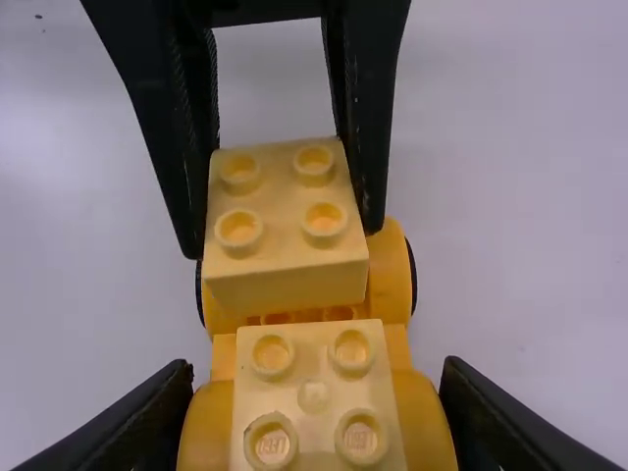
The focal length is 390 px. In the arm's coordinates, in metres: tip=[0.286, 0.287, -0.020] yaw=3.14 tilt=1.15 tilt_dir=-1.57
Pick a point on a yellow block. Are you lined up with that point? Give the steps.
Yellow block: pixel (286, 210)
Where the gripper would land if lowered straight down: (317, 380)
Gap right in the image ~ -0.007 m
Gap up in the image ~ 0.029 m
Image right, in the arm's axes = (cos(yaw), sin(yaw)) = (cos(3.14), sin(3.14)) = (-1.000, 0.002)
Image up, in the arm's axes = (-sin(yaw), cos(yaw)) = (-0.002, -1.000)
Move = gap right * image right + gap up * image up = -0.007 * (-1.000, 0.002) + 0.029 * (-0.002, -1.000) = (0.007, -0.029) m
New position = tip + move = (0.286, 0.287) + (0.007, -0.029) = (0.293, 0.258) m
Length of the move = sqrt(0.007**2 + (-0.029)**2) = 0.030 m
Lined up (within 0.02 m)? 0.030 >= 0.02, so no
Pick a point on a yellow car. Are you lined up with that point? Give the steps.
Yellow car: pixel (211, 423)
Where the gripper would land if lowered straight down: (317, 380)
Gap right in the image ~ -0.021 m
Gap up in the image ~ -0.013 m
Image right, in the arm's axes = (cos(yaw), sin(yaw)) = (cos(3.14), sin(3.14)) = (-1.000, 0.002)
Image up, in the arm's axes = (-sin(yaw), cos(yaw)) = (-0.002, -1.000)
Move = gap right * image right + gap up * image up = -0.021 * (-1.000, 0.002) + (-0.013) * (-0.002, -1.000) = (0.021, 0.013) m
New position = tip + move = (0.286, 0.287) + (0.021, 0.013) = (0.307, 0.300) m
Length of the move = sqrt(0.021**2 + 0.013**2) = 0.025 m
Lined up (within 0.02 m)? 0.025 >= 0.02, so no
